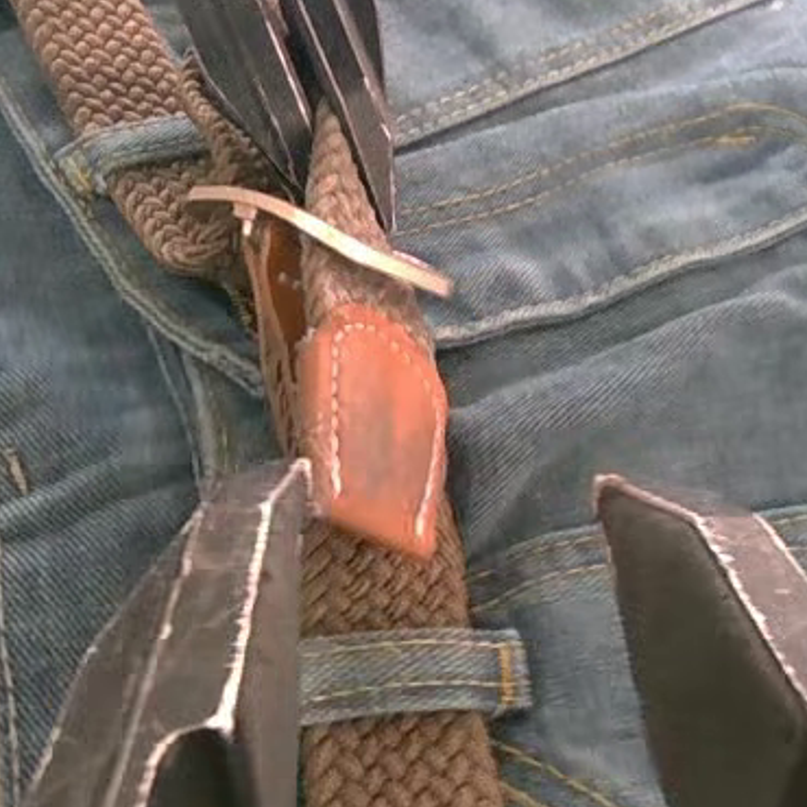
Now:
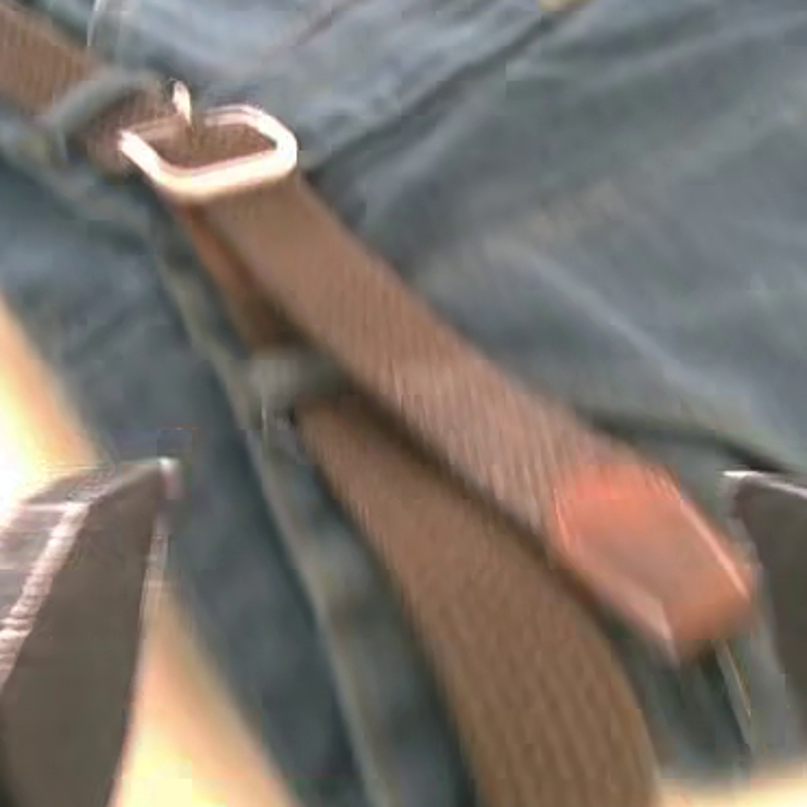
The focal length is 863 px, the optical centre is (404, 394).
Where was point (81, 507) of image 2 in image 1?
on the gripper
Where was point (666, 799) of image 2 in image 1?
out of view
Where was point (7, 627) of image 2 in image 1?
on the gripper
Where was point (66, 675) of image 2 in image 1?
on the gripper
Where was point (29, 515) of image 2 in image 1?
on the gripper
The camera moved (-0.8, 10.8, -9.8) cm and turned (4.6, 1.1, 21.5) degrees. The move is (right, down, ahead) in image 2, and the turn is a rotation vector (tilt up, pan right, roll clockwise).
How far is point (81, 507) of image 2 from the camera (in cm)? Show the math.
Same point in image 1: it moves with the camera, so can't triangulate
Depth by eye ≈ 7.7 cm
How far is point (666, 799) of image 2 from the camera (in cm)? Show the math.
Same point in image 1: out of view, so can't triangulate
Depth by eye ≈ 14.7 cm
